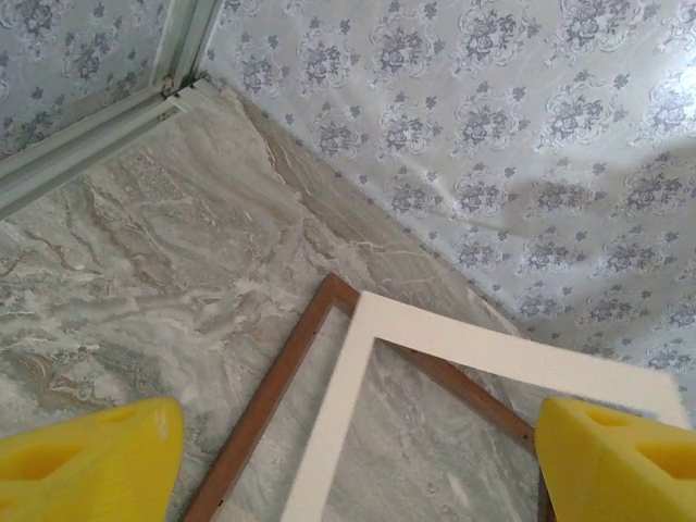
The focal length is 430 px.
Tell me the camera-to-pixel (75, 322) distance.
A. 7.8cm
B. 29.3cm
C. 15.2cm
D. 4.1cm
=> B
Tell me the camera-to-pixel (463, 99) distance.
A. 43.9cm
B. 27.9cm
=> A
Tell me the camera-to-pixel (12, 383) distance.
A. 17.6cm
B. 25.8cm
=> B
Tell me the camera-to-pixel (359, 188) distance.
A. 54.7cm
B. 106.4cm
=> A
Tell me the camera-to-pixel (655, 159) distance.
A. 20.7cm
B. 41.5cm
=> B
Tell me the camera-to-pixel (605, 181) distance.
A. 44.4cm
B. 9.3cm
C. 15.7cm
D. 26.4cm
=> A
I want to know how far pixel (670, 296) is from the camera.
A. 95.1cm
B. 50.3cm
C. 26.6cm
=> B
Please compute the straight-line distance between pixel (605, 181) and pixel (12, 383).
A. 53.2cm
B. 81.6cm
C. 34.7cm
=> A
